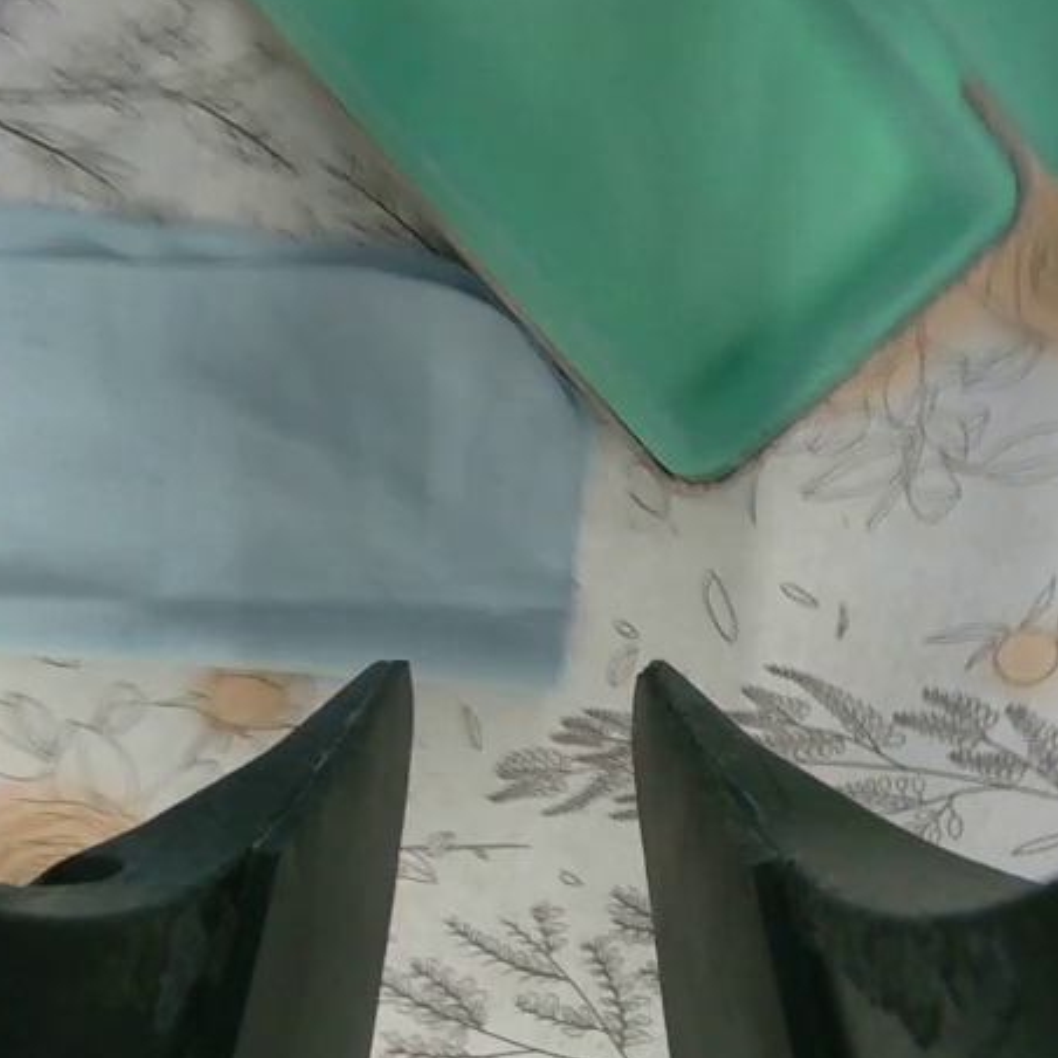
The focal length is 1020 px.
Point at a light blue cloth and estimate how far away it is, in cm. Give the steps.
Location: (202, 443)
Edges: (138, 655), (164, 227)
Apparent size = √((164 − 138)² + (655 − 227)²) = 429 px
Real size ≈ 7.1 cm
Distance from the camera = focal length × real size ÷ apparent size = 1020 × 7.1 ÷ 429 = 16.9 cm
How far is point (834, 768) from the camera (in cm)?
18.3
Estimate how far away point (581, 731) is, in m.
0.18
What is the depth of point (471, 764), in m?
0.18
